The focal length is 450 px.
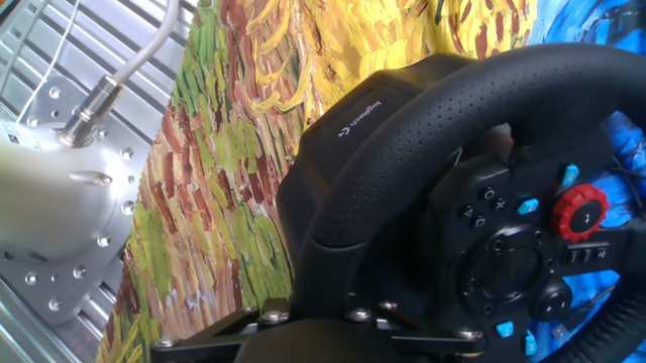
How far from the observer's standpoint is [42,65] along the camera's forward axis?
565 millimetres

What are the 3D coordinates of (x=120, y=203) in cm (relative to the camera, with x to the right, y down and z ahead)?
(-22.4, 2.9, 50.0)

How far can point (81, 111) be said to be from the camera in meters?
0.480

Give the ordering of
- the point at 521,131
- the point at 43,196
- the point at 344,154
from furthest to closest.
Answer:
the point at 43,196 > the point at 344,154 > the point at 521,131

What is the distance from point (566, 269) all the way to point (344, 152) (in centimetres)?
17.5

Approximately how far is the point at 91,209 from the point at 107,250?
0.176 ft

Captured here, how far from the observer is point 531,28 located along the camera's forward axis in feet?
1.501

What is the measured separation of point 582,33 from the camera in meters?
0.446

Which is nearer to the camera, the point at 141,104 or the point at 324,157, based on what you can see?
the point at 324,157

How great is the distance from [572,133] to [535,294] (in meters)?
0.105

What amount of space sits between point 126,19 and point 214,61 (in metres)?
0.124

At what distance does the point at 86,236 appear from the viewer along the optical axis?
485 millimetres

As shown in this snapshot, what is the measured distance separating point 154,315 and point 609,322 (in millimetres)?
419

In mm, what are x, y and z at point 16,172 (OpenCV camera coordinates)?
(-266, -3, 394)

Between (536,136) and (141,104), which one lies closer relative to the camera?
(536,136)

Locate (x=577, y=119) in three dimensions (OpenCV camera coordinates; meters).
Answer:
(0.117, -0.027, 0.212)

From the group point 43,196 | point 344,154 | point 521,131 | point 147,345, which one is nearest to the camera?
point 521,131

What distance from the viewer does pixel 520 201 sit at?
0.242 meters

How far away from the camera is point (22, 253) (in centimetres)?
46.4

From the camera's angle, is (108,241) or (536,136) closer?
(536,136)

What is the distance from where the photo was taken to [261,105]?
509 mm

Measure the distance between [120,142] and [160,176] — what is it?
0.202 feet

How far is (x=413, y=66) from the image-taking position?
1.311ft
